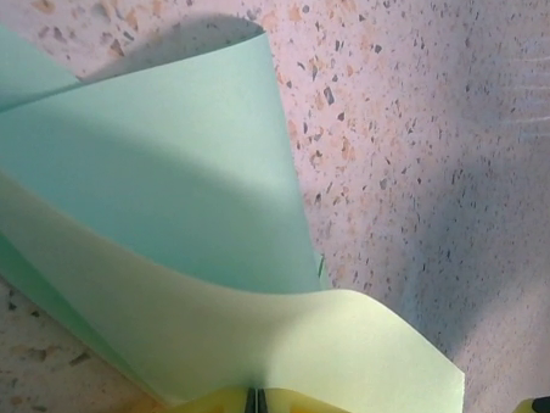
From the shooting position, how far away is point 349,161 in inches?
5.18

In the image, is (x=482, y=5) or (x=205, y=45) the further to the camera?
(x=482, y=5)

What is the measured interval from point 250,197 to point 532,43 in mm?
241

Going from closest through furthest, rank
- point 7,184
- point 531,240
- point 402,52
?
point 7,184 < point 402,52 < point 531,240

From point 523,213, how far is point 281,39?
25.6 cm

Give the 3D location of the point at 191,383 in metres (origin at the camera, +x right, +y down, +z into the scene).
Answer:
(-0.015, 0.033, 0.085)

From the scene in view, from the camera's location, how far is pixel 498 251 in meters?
0.267

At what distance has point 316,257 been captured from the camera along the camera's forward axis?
0.123m

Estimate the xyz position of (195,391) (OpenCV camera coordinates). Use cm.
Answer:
(-1.5, 3.5, 8.7)

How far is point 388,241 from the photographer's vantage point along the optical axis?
0.512ft

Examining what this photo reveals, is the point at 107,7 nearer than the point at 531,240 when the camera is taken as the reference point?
Yes

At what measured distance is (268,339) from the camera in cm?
9.6

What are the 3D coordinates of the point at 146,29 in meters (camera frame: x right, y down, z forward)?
(-0.021, -0.029, 0.077)

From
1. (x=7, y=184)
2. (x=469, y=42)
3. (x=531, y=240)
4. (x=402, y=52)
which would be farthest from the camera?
(x=531, y=240)

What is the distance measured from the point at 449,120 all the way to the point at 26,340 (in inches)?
6.58

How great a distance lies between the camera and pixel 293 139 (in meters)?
0.111

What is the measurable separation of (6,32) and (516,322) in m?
0.350

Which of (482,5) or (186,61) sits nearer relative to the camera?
(186,61)

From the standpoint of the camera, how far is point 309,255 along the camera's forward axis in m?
0.120

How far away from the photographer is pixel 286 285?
114mm

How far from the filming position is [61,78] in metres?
0.067

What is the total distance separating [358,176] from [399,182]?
0.028 meters

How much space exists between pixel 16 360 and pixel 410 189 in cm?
13.4
